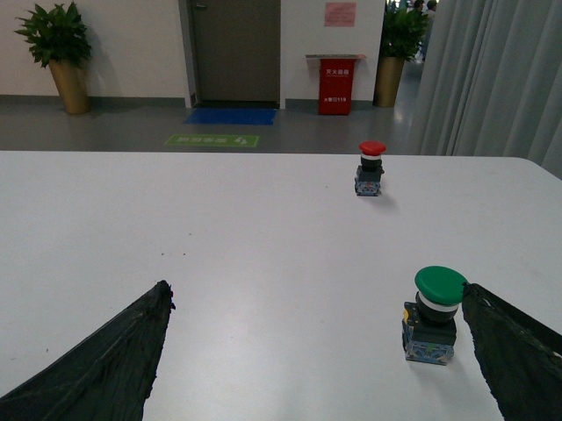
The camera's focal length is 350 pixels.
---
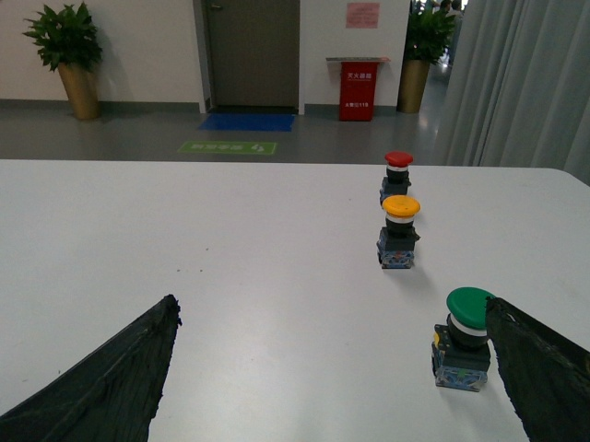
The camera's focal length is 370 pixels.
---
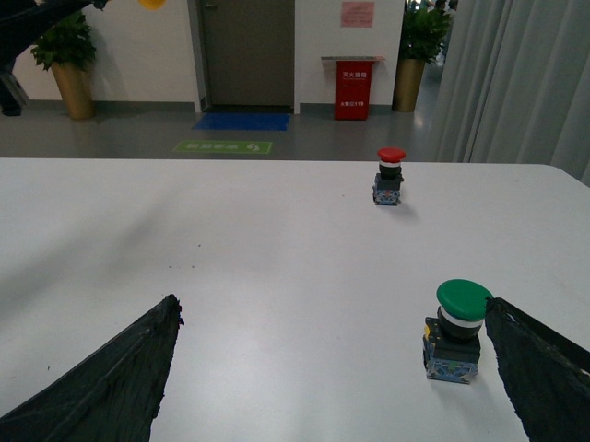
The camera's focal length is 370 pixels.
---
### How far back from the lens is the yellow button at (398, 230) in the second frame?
approx. 371 mm

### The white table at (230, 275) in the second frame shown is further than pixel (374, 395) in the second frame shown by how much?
approx. 120 mm

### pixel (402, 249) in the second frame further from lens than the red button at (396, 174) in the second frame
nope

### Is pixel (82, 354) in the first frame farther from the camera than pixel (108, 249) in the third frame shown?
nope

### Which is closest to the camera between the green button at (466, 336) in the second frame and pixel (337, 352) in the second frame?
the green button at (466, 336) in the second frame

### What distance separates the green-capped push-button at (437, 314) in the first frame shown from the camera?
approx. 239 mm

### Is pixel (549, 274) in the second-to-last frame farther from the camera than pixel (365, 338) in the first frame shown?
yep

